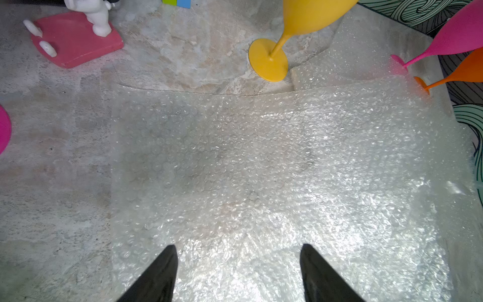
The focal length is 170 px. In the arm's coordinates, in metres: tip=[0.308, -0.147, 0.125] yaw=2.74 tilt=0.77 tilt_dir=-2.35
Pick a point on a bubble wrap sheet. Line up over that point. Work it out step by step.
Bubble wrap sheet: at (244, 177)
Where the gripper would land: (206, 222)
Error right in the image: about 0.048 m
Error up in the image: about 0.050 m
Image right, in the arm's axes = (cos(yaw), sin(yaw)) = (cos(2.74), sin(2.74)) = (-0.920, 0.391)
Image up, in the arm's axes = (-sin(yaw), cos(yaw)) = (-0.391, -0.920)
Move = error right * image right + error up * image up = 0.048 * (-0.920, 0.391) + 0.050 * (-0.391, -0.920) = (-0.064, -0.027) m
Goal = tip + move = (0.308, -0.147) + (-0.064, -0.027) = (0.244, -0.174) m
Distance to move = sqrt((-0.064)^2 + (-0.027)^2) = 0.069 m
Already lined up (within 0.02 m)? 0.069 >= 0.02, so no
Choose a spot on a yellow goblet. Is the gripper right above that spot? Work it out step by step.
Yellow goblet: at (307, 15)
Where the gripper would land: (206, 222)
Error right in the image: about 0.081 m
Error up in the image: about 0.200 m
Image right, in the arm's axes = (cos(yaw), sin(yaw)) = (cos(2.74), sin(2.74)) = (-0.920, 0.391)
Image up, in the arm's axes = (-sin(yaw), cos(yaw)) = (-0.391, -0.920)
Move = error right * image right + error up * image up = 0.081 * (-0.920, 0.391) + 0.200 * (-0.391, -0.920) = (-0.153, -0.152) m
Goal = tip + move = (0.308, -0.147) + (-0.153, -0.152) = (0.155, -0.299) m
Distance to move = sqrt((-0.153)^2 + (-0.152)^2) = 0.216 m
Lined up (within 0.02 m)? 0.216 >= 0.02, so no
